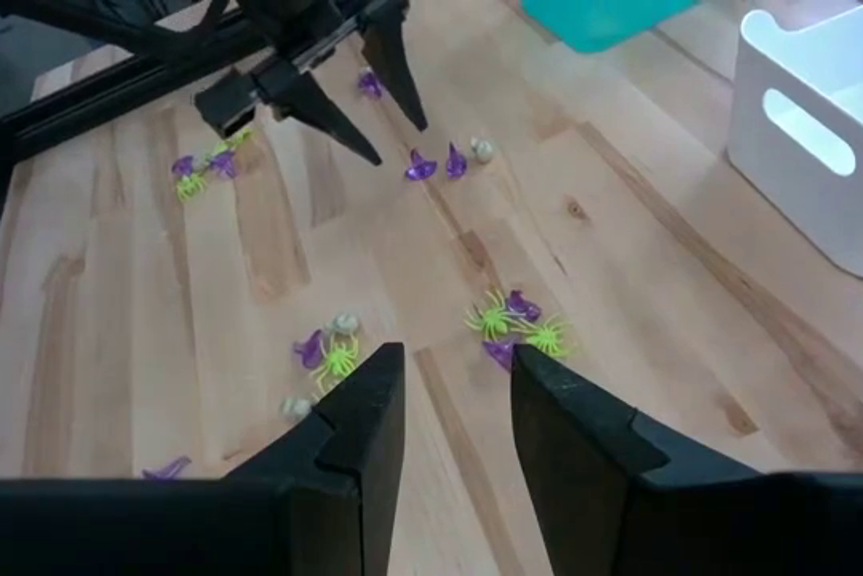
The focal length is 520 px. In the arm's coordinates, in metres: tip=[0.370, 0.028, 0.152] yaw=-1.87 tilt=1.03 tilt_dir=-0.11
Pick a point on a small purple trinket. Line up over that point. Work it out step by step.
Small purple trinket: at (424, 167)
Going straight down, the gripper lands at: (548, 531)
Gap right in the image ≈ -0.052 m
Gap up in the image ≈ 0.244 m
Image right, in the arm's axes = (cos(yaw), sin(yaw)) = (cos(-1.87), sin(-1.87)) = (-0.295, -0.956)
Image up, in the arm's axes = (-sin(yaw), cos(yaw)) = (0.956, -0.295)
Move = gap right · image right + gap up · image up = -0.052 · (-0.295, -0.956) + 0.244 · (0.956, -0.295) = (0.249, -0.022) m
Target = tip + move = (0.370, 0.028) + (0.249, -0.022) = (0.619, 0.006) m
Distance to move = √(0.249² + (-0.022)²) = 0.250 m
Lined up before the move (within 0.02 m)? 0.250 ≥ 0.02, so no
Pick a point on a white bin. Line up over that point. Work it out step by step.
White bin: at (835, 77)
Going straight down, the gripper lands at: (548, 531)
Gap right in the image ≈ 0.202 m
Gap up in the image ≈ 0.230 m
Image right, in the arm's axes = (cos(yaw), sin(yaw)) = (cos(-1.87), sin(-1.87)) = (-0.295, -0.956)
Image up, in the arm's axes = (-sin(yaw), cos(yaw)) = (0.956, -0.295)
Move = gap right · image right + gap up · image up = 0.202 · (-0.295, -0.956) + 0.230 · (0.956, -0.295) = (0.160, -0.261) m
Target = tip + move = (0.370, 0.028) + (0.160, -0.261) = (0.530, -0.233) m
Distance to move = √(0.160² + (-0.261)²) = 0.306 m
Lined up before the move (within 0.02 m)? 0.306 ≥ 0.02, so no
